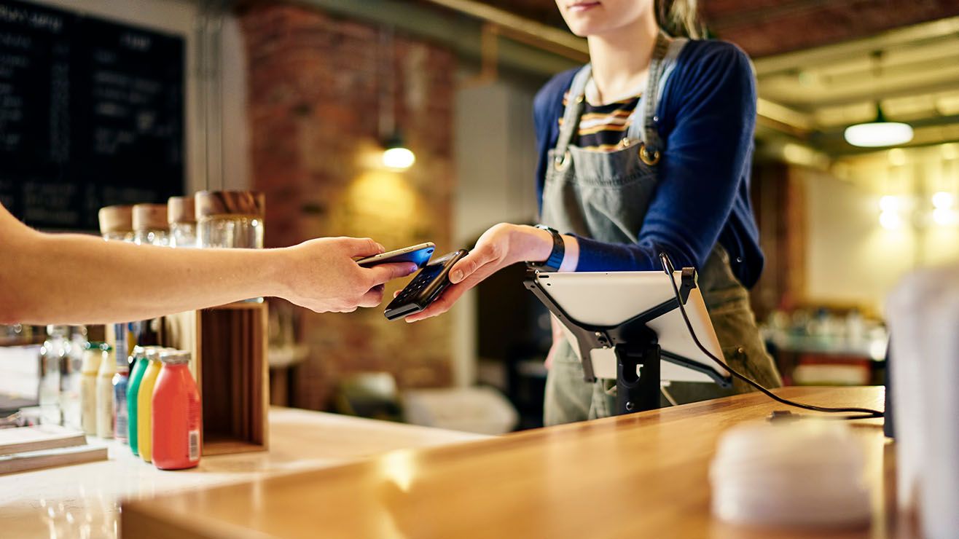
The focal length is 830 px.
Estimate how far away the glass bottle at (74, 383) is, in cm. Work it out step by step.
Edge pixels: (76, 325), (70, 428)
True size ≈ 21.8 cm
Size in the image = √((76 - 70)² + (428 - 325)²) = 103 px
Depth = focal length × true size / size in the image = 830 × 21.8 / 103 = 175.7 cm
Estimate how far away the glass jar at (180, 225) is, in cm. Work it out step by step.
Edge pixels: (181, 196), (184, 247)
True size ≈ 10.3 cm
Size in the image = √((184 - 181)² + (247 - 196)²) = 51 px
Depth = focal length × true size / size in the image = 830 × 10.3 / 51 = 167.6 cm
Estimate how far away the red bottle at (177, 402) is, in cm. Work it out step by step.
Edge pixels: (177, 350), (176, 470)
True size ≈ 20.2 cm
Size in the image = √((177 - 176)² + (470 - 350)²) = 120 px
Depth = focal length × true size / size in the image = 830 × 20.2 / 120 = 139.7 cm
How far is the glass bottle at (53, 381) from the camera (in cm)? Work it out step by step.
Edge pixels: (56, 325), (49, 425)
True size ≈ 21.4 cm
Size in the image = √((56 - 49)² + (425 - 325)²) = 100 px
Depth = focal length × true size / size in the image = 830 × 21.4 / 100 = 177.6 cm
